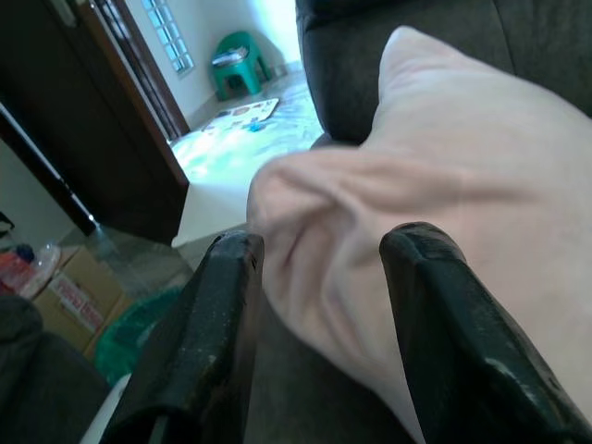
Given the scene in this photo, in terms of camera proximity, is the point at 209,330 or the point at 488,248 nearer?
the point at 209,330

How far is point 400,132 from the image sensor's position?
0.247 m

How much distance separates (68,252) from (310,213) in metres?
0.936

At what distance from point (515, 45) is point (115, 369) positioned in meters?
0.942

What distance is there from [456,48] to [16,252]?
3.399ft

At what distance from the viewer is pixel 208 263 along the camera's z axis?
0.076 m

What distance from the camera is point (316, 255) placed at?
18.0cm

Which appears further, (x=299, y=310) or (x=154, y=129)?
(x=154, y=129)

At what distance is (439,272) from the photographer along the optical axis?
7.1 centimetres

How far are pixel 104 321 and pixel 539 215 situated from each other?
1006mm

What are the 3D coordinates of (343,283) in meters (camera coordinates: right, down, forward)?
(0.021, 0.030, 0.174)

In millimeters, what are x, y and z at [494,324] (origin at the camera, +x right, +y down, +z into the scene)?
(32, 17, 61)

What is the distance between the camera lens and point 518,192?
183mm

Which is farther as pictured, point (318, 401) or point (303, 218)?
point (318, 401)

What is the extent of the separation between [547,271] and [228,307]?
0.167 metres

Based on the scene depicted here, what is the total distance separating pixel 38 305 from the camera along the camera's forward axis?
0.816 meters

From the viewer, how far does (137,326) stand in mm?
906

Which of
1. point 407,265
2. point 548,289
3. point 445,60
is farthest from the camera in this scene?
point 445,60

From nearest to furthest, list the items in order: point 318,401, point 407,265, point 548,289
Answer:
point 407,265, point 548,289, point 318,401

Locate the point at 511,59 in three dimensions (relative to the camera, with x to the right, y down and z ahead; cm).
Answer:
(28.6, -21.2, 50.0)

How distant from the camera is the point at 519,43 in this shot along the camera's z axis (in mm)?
493

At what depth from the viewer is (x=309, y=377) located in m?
0.294

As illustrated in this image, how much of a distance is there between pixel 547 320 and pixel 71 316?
97.0 centimetres
